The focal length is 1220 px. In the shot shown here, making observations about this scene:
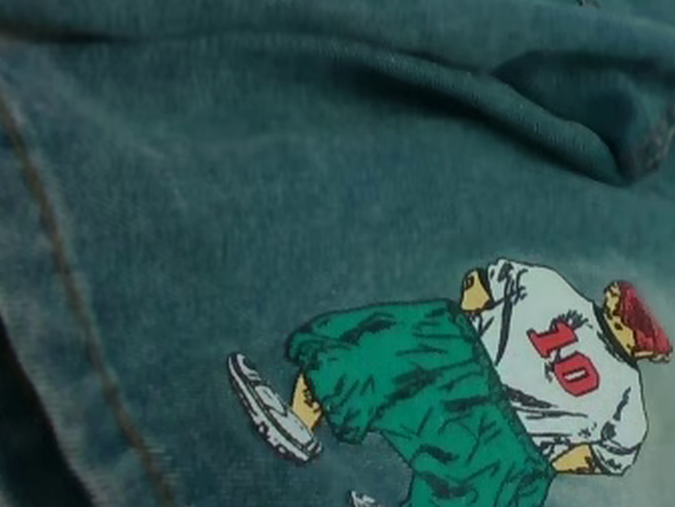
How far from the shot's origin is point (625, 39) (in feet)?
1.12

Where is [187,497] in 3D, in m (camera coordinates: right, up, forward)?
(-0.025, -0.040, 0.201)

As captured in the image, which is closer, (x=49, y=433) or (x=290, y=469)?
(x=49, y=433)

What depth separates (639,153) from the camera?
0.36 meters

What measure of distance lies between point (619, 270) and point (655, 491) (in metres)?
0.07

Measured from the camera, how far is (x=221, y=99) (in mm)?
261

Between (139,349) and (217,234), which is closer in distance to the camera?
(139,349)

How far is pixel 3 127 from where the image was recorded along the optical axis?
0.21 metres

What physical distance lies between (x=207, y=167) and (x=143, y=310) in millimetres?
40

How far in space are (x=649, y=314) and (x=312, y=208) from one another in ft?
0.40

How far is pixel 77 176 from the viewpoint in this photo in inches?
8.46

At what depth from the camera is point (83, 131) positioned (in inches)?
8.65

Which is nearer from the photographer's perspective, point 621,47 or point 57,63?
point 57,63

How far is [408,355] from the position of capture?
0.856 ft

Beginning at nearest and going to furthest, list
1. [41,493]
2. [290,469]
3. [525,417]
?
1. [41,493]
2. [290,469]
3. [525,417]

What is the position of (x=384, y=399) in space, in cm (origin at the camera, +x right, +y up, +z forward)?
(0.9, -3.0, 24.7)

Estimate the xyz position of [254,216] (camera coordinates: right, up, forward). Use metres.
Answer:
(-0.016, 0.007, 0.246)

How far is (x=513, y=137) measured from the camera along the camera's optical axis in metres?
0.33

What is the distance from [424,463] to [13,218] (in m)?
0.10

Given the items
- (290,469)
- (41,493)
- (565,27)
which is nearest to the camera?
(41,493)

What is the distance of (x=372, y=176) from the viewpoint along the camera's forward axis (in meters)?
0.28

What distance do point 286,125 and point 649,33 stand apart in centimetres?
13.5
